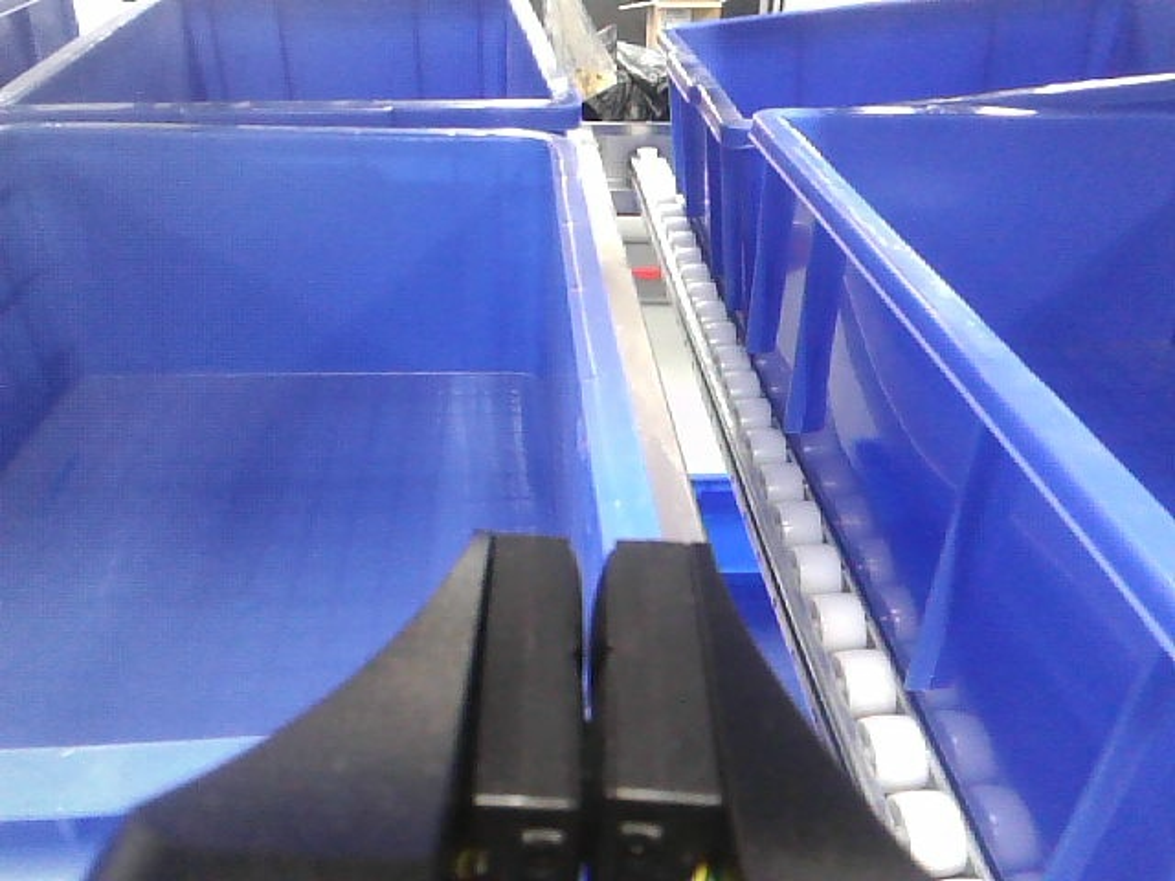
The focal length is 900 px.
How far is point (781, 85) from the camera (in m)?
0.90
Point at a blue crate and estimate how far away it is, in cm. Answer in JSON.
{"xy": [296, 63], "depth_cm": 94.3}
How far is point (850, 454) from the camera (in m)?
0.48
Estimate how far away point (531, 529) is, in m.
0.48
